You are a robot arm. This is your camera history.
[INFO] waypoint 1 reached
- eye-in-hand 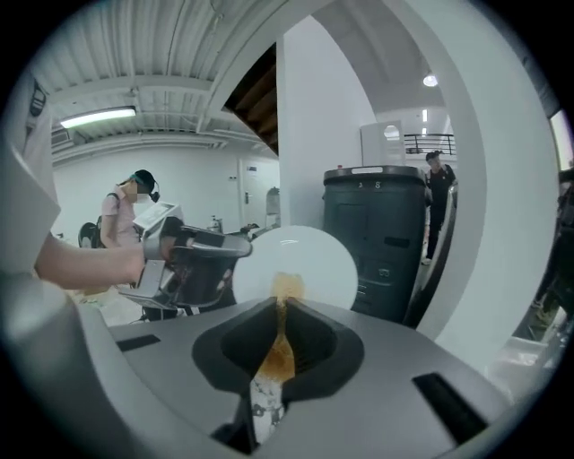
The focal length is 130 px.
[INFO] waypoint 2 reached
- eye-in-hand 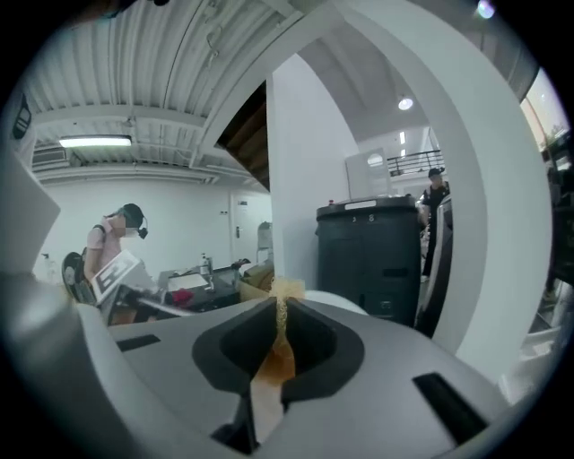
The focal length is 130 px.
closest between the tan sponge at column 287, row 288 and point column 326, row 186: the tan sponge at column 287, row 288
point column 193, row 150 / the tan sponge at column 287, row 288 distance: 3.01 metres
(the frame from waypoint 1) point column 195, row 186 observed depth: 2.76 metres
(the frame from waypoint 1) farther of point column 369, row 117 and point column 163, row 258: point column 369, row 117
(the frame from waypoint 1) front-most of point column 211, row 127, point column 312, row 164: point column 312, row 164
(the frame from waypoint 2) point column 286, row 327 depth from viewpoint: 0.10 metres
